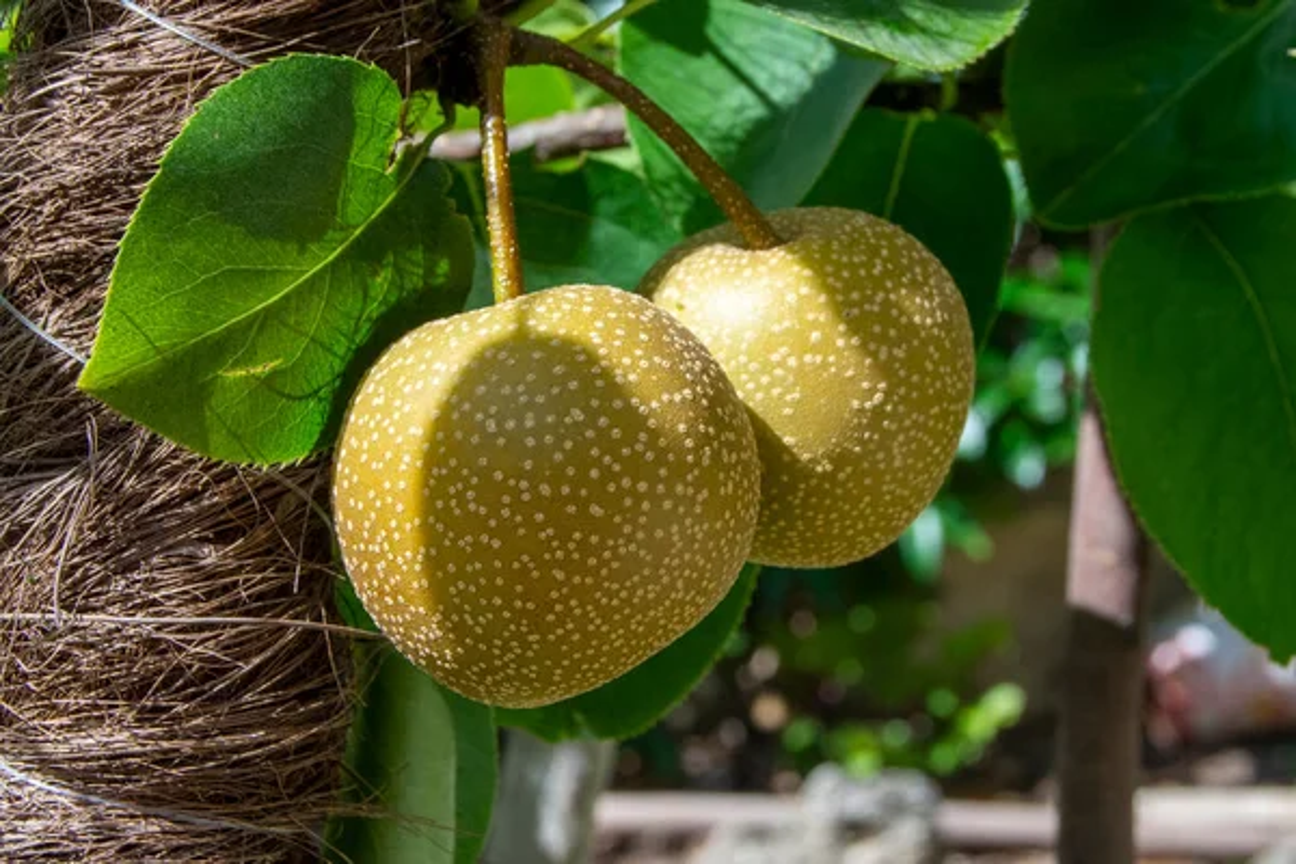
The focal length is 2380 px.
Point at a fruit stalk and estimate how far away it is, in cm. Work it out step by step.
Location: (497, 160)
Endpoints: (489, 18), (506, 299)
Size in the image = √((506 − 489)² + (299 − 18)²) = 282 px
Physical size ≈ 5.0 cm
Depth = focal length × physical size / size in the image = 2380 × 5.0 / 282 = 42.2 cm
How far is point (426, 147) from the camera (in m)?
0.44
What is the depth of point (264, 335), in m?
0.42
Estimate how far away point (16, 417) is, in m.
0.45
